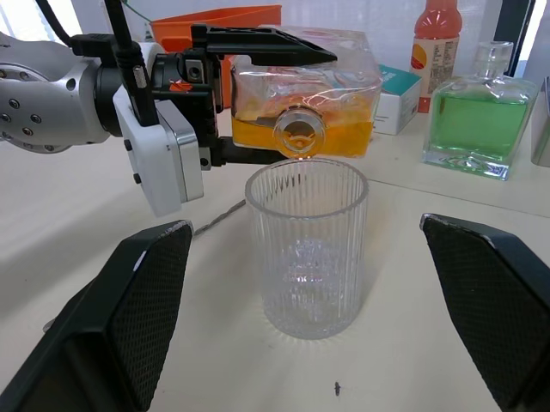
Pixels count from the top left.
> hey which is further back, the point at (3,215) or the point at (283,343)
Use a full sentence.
Comparing the point at (3,215) with the point at (283,343), the object at greater depth is the point at (3,215).
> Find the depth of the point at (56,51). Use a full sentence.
The z-distance from the camera to the point at (56,51) is 201 millimetres.
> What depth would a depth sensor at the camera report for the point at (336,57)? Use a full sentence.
Along the camera's viewing axis, the point at (336,57) is 198 millimetres out.
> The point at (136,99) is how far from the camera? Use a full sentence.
Seen from the camera, the point at (136,99) lies at a depth of 148 millimetres.
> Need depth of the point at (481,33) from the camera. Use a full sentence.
In this image, the depth of the point at (481,33) is roughly 627 millimetres.
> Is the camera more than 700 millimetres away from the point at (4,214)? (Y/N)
N
